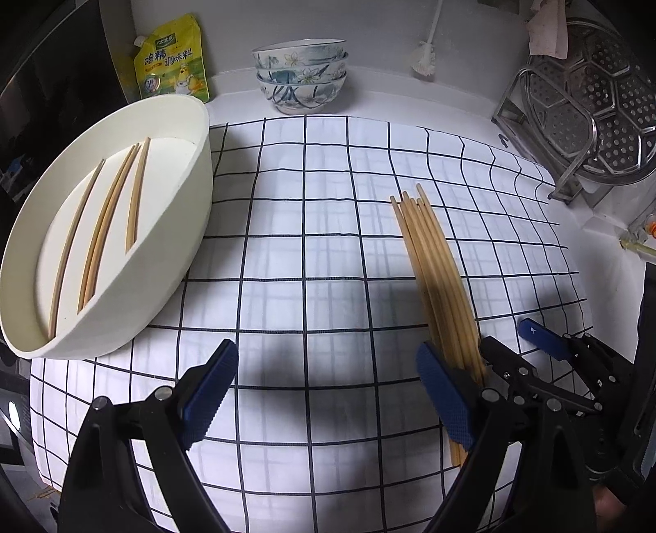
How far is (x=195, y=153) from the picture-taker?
0.129 metres

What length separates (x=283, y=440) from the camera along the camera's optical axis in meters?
0.136

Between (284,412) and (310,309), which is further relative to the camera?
(310,309)

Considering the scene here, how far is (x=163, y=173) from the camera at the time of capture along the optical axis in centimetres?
19.9

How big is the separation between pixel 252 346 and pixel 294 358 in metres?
0.030

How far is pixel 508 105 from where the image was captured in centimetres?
32.1

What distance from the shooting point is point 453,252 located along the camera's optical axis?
0.686 feet

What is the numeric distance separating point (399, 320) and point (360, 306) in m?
0.031

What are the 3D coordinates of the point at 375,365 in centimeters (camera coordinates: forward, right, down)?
(16.4, 3.3, 6.2)

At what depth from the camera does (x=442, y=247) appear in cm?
20.5

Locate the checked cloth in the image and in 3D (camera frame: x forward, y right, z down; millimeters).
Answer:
(311, 254), at (196, -13, -16)

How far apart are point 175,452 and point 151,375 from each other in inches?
5.44

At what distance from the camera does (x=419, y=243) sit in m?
0.205

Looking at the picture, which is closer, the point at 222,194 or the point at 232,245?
the point at 232,245

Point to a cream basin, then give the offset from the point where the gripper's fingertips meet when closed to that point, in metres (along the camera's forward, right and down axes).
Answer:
[192, 229], offset (0.023, -0.093, -0.066)

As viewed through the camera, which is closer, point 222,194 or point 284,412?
point 284,412

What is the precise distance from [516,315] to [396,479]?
17.7 cm

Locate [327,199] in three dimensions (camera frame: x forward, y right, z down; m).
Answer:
(0.222, 0.000, -0.069)

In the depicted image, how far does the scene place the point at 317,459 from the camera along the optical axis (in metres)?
0.132

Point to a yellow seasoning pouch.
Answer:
(172, 61)
